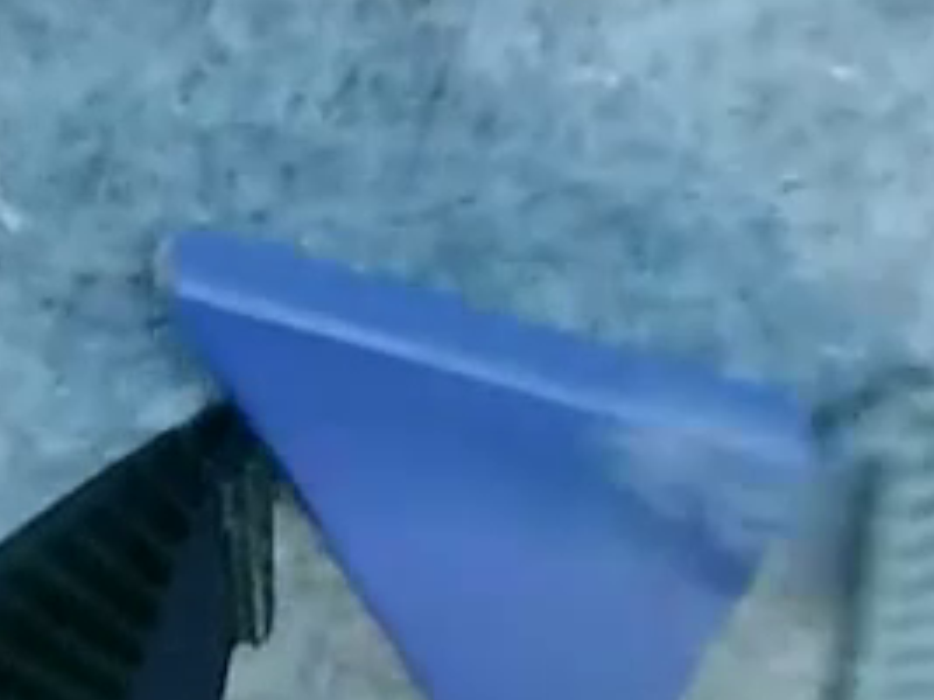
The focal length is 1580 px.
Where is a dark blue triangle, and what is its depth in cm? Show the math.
Pixel: (508, 533)
Edges: (344, 573), (664, 358)
Size in the image = sqrt((664 - 344)^2 + (573 - 358)^2) = 386 px
Actual size: about 2.8 cm
Distance from the camera = focal length * actual size / size in the image = 1580 * 2.8 / 386 = 11.5 cm
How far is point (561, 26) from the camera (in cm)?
10.5
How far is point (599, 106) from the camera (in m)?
0.108
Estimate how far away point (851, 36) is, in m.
0.105
